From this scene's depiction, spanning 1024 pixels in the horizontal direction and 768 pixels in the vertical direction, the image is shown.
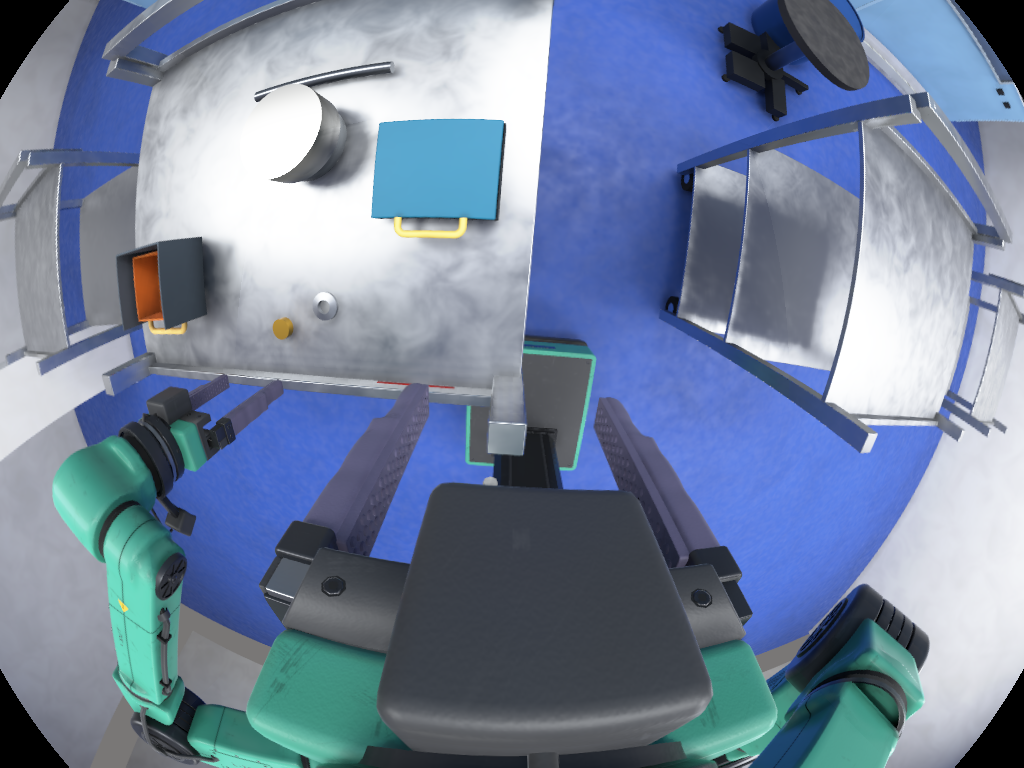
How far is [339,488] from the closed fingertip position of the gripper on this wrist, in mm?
96

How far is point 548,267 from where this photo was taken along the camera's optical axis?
1197 millimetres

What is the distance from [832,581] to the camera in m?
2.24

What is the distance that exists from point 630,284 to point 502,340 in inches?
38.28

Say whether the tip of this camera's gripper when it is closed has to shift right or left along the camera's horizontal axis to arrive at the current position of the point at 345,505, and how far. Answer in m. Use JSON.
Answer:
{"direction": "left", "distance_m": 0.044}

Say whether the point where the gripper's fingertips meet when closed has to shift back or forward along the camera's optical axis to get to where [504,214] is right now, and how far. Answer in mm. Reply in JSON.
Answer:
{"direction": "forward", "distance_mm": 189}

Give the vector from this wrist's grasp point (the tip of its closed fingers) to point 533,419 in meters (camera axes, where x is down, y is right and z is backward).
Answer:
(0.105, 0.070, -0.981)

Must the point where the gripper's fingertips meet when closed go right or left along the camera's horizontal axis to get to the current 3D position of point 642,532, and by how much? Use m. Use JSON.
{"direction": "right", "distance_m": 0.016}

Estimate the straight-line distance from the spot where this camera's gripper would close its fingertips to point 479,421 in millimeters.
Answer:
996

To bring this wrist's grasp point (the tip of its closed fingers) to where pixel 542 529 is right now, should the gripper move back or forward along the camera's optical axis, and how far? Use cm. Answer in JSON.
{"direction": "back", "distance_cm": 12.7}

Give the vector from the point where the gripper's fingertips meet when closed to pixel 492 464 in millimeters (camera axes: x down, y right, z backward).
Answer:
(272, -69, -1049)

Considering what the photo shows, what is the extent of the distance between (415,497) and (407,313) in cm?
138.0

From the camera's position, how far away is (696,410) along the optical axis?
141.4cm

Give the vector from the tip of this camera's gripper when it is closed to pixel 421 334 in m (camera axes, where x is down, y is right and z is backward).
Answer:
(-0.070, -0.108, -0.240)

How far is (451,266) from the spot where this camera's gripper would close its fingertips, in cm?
26.4

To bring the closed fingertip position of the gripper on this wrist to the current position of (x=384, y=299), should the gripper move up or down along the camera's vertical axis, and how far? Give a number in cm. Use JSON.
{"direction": "up", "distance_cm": 11.1}

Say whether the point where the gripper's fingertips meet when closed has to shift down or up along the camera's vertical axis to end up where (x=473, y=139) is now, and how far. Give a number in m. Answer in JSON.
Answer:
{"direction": "up", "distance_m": 0.261}

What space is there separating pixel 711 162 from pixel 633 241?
0.42 meters

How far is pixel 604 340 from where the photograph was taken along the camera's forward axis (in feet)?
4.26

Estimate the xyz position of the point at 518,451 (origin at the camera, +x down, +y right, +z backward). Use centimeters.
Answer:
(6.4, 0.6, -33.2)
